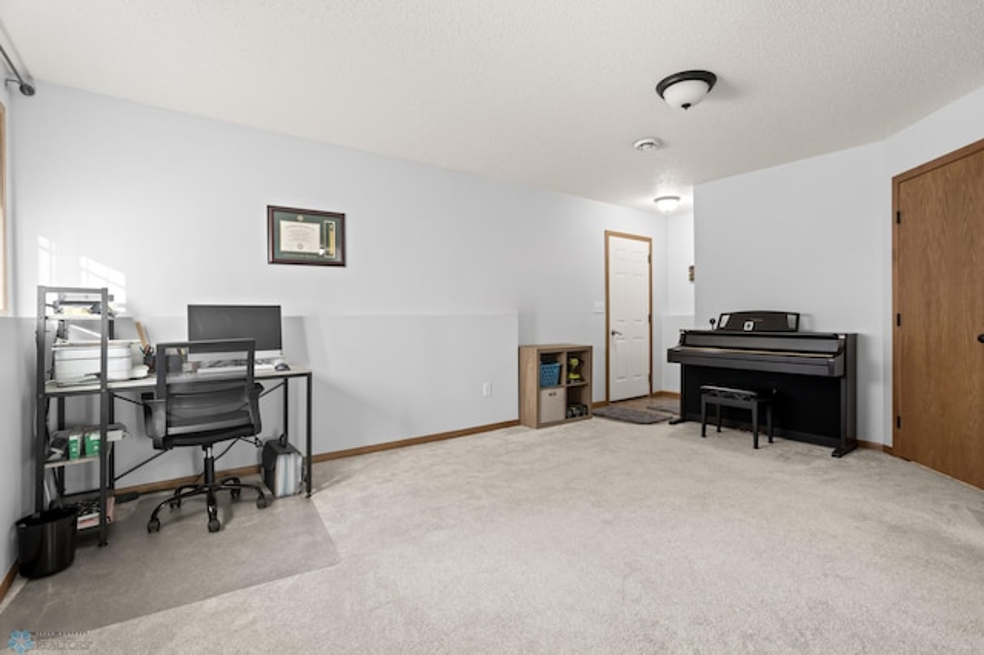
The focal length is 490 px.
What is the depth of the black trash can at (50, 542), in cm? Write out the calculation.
Endpoints: (46, 510), (46, 577)
True size ≈ 29.2 cm
Size in the image = 577 - 510 = 67 px
Depth = focal length * true size / size in the image = 490 * 29.2 / 67 = 213.6 cm
